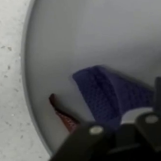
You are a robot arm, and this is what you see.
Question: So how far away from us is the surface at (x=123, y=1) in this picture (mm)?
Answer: 241mm

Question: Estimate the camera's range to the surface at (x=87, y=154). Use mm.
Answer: 107mm

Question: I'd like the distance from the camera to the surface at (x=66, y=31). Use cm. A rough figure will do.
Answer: 26cm

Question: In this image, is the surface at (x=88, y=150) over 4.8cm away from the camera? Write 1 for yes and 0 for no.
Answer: 1

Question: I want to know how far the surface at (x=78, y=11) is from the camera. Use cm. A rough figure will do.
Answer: 25cm

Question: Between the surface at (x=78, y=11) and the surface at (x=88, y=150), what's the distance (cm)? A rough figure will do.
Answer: 16cm

